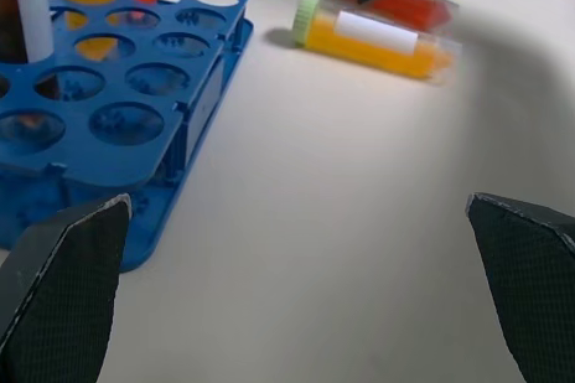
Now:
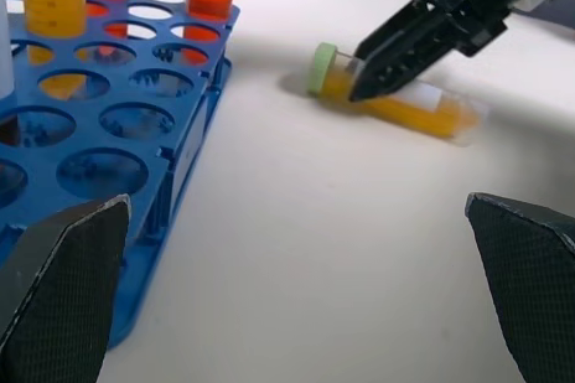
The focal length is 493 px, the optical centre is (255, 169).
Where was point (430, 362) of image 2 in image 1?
[413, 260]
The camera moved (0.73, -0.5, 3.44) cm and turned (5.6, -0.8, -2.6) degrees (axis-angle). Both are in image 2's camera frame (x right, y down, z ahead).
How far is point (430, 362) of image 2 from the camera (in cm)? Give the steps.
Match in image 1: (413, 260)
Lens distortion: small
Corrected for the turn = (413, 260) rotated by (-5.6, 0.8, 2.6) degrees = (419, 319)
Shift in y = 319 - 362 = -43 px
Pixels from centre = 319 - 169 = 150 px
Depth = (focal length * move down - pixels from centre * move ahead) / shift = (493 * (-0.5) - 150 * 3.44) / (-43) = (-246.5 - 516) / (-43) = -762.5 / (-43) = 17.7 cm
